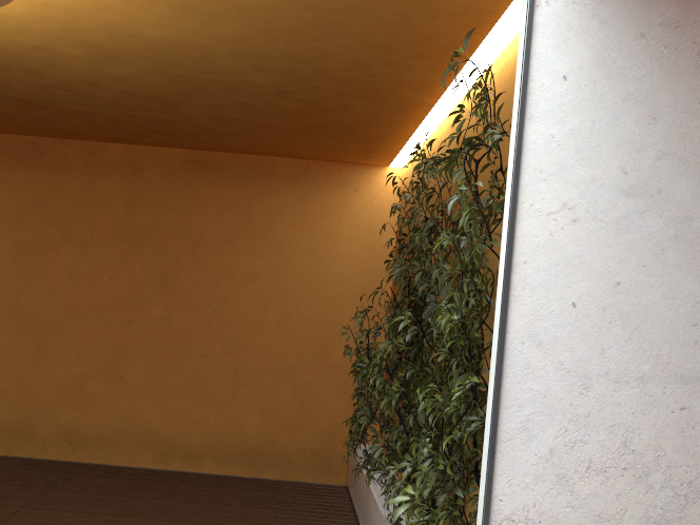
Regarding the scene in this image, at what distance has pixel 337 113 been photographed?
654 cm

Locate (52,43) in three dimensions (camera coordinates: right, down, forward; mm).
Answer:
(-1672, -1229, 5195)

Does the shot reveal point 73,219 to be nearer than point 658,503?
No

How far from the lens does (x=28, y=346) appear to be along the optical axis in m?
8.52

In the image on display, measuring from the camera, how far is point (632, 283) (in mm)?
3085

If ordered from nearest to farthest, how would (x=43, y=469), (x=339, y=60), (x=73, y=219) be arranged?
(x=339, y=60) < (x=43, y=469) < (x=73, y=219)

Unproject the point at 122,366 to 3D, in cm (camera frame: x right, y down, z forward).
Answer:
(-212, 97, 858)

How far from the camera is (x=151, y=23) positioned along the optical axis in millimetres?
4670

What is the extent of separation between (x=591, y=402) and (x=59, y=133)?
6471 mm

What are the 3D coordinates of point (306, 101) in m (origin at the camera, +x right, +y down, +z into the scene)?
(-0.29, -1.06, 6.24)

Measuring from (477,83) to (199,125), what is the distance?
14.1ft

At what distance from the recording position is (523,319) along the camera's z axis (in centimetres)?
306

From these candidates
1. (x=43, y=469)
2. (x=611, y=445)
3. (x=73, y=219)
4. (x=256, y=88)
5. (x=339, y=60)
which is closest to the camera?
(x=611, y=445)

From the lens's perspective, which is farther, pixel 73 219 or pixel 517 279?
pixel 73 219

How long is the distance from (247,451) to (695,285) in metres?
6.14

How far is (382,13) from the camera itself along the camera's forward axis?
4264 millimetres

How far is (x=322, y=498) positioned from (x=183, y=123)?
132 inches

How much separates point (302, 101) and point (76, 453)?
4.28m

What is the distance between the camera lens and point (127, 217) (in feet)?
28.3

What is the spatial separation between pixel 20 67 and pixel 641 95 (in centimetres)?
413

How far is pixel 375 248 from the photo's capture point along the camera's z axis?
878 centimetres

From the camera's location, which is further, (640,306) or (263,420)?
(263,420)

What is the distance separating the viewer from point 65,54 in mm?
5411
